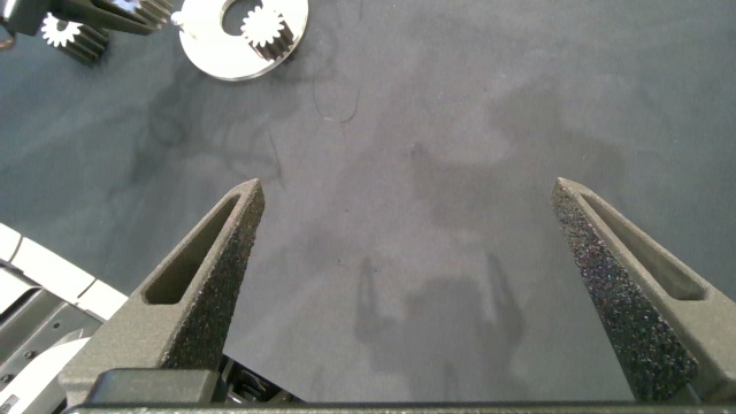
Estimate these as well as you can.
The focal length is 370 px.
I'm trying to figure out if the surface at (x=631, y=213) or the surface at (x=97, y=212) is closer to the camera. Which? The surface at (x=631, y=213).
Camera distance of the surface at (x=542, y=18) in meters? Approx. 0.324 m.
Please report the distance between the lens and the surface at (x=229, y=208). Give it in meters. Approx. 0.106 m.
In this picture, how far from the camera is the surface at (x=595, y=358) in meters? Approx. 0.276 m.
